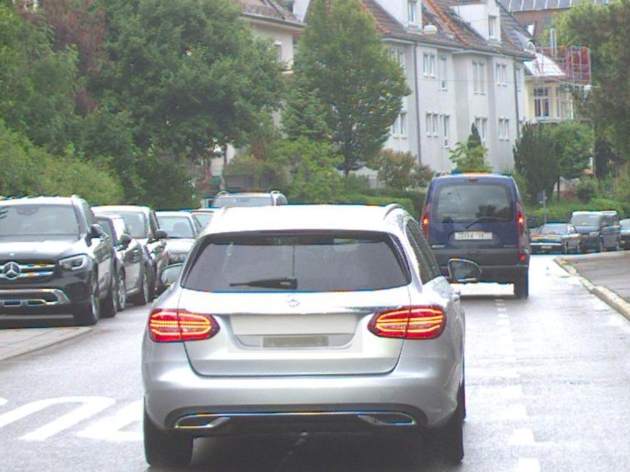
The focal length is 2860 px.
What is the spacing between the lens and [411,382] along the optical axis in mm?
14632

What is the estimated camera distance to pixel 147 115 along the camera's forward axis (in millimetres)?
72127

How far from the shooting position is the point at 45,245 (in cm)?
3500

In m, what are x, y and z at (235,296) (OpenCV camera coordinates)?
(-0.41, 0.31, 14.70)

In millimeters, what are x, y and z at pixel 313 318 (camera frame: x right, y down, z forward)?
(-6, 422, 14667)

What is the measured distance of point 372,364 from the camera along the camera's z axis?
14.7 meters

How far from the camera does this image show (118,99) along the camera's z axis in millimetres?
72199

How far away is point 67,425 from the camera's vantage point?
726 inches

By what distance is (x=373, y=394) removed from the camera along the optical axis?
48.0 feet

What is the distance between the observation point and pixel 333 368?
14.7 meters

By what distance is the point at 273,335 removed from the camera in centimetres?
1468

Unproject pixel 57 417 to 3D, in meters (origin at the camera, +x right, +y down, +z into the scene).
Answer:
(-1.69, 1.19, 19.00)
